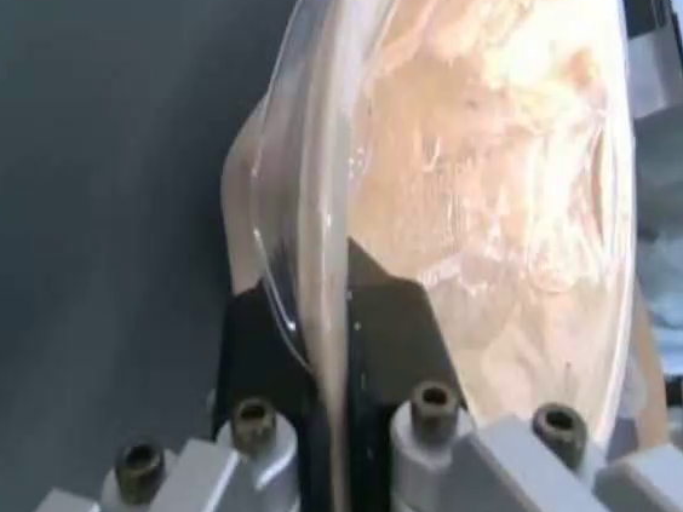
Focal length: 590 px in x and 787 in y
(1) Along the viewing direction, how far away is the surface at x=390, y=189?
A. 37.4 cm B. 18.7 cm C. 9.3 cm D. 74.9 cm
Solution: B
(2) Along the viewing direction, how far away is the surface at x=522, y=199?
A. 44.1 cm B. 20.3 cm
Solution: B
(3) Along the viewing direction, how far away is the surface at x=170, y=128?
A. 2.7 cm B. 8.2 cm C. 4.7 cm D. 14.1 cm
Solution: D
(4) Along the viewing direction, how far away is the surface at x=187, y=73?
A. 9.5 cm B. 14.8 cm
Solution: B
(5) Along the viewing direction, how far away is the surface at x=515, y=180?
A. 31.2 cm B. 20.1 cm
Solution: B
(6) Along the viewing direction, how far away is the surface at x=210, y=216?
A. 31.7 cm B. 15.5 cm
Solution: B
